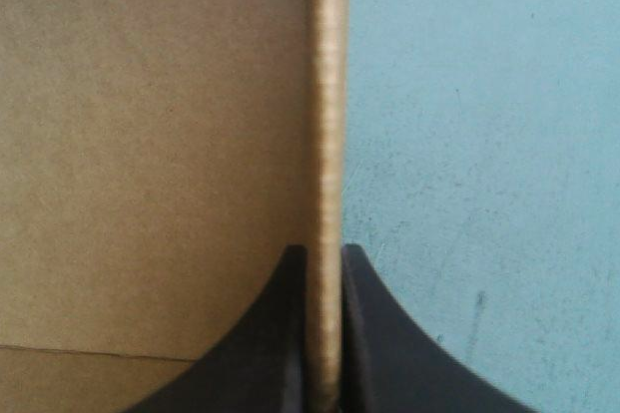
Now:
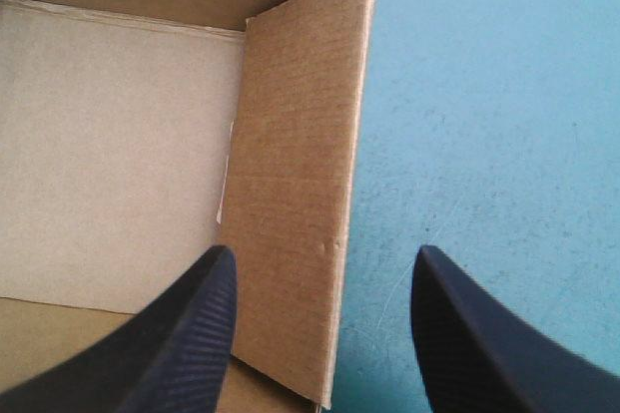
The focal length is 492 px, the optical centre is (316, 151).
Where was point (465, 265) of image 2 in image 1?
[370, 219]
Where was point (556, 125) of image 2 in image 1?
[441, 92]
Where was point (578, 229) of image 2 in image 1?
[468, 180]
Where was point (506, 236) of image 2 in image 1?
[405, 191]
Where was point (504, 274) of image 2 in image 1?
[405, 224]
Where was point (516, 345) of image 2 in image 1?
on the gripper
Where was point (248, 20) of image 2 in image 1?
moved
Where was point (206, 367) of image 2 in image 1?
on the gripper
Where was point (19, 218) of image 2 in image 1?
out of view
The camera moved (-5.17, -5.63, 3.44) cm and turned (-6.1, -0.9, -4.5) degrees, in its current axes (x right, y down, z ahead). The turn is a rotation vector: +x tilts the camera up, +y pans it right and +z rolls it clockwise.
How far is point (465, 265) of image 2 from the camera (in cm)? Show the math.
Same point in image 1: (370, 219)
Lens distortion: small
With the camera's turn undone = (370, 219) rotated by (6.1, 0.9, 4.5) degrees = (374, 171)
Shift in y = 171 - 265 = -94 px
Pixels from centre = 171 - 151 = 20 px
Depth = (focal length · move down - pixels from centre · move ahead) / shift = (492 · (-5.63) - 20 · 3.44) / (-94) = (-2769.96 - 68.8) / (-94) = -2838.76 / (-94) = 30.2 cm
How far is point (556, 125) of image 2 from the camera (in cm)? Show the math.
Same point in image 1: (441, 92)
Lens distortion: small
With the camera's turn undone = (441, 92) rotated by (6.1, 0.9, 4.5) degrees = (458, 48)
Shift in x = 458 - 556 = -98 px
Pixels from centre = 458 - 316 = 142 px
Depth = (focal length · move right - pixels from centre · move ahead) / shift = (492 · (-5.17) - 142 · 3.44) / (-98) = (-2543.64 - 488.48) / (-98) = -3032.12 / (-98) = 30.9 cm
